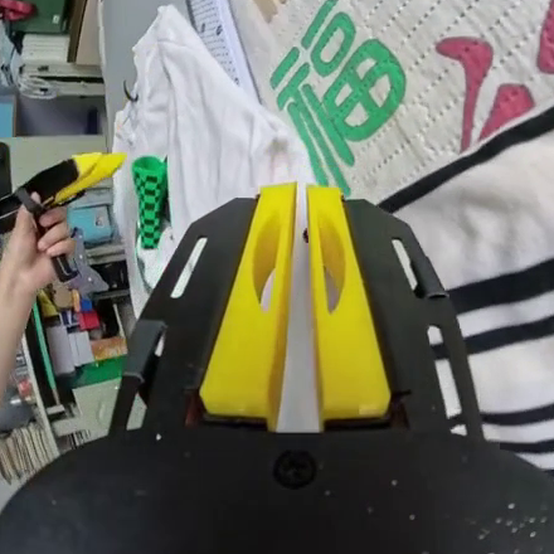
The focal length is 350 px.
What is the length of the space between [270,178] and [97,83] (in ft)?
6.716

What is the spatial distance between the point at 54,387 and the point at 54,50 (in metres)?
1.924

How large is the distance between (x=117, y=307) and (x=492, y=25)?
2842mm

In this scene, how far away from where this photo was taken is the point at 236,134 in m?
0.270

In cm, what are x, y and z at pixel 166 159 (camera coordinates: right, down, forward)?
(-13.8, -14.0, 40.7)

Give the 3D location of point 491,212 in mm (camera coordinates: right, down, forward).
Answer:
(89, -23, 128)

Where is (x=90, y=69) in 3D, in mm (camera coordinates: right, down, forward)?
(-1055, -1069, 1556)

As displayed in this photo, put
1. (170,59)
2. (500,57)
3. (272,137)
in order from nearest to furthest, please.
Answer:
(500,57)
(272,137)
(170,59)

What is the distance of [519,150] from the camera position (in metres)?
0.115

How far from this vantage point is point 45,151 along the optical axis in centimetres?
205.8

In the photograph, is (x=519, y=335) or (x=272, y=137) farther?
(x=272, y=137)

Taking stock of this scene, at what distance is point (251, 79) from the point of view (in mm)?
253

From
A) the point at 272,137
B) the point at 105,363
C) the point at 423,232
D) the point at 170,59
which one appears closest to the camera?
the point at 423,232

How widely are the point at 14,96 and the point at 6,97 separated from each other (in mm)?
60

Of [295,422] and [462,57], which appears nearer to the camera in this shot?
[462,57]

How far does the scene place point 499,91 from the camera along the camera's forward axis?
117mm

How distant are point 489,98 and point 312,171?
0.413 feet

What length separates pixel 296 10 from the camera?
0.639ft

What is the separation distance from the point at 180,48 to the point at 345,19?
23.1cm

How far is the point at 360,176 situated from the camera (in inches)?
7.61

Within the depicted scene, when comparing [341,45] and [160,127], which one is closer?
[341,45]

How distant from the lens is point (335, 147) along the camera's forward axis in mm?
205

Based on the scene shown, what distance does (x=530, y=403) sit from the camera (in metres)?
0.132
